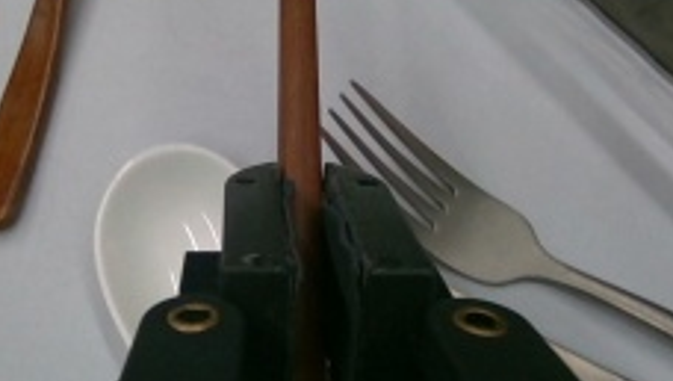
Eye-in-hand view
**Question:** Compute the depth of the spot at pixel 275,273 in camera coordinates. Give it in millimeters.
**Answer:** 73 mm

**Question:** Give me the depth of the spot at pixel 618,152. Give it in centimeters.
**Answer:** 18.3 cm

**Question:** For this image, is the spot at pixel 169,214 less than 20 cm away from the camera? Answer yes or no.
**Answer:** yes

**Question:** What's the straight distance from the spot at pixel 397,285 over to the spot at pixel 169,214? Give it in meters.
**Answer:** 0.089 m

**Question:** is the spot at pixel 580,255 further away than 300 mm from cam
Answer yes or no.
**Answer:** no

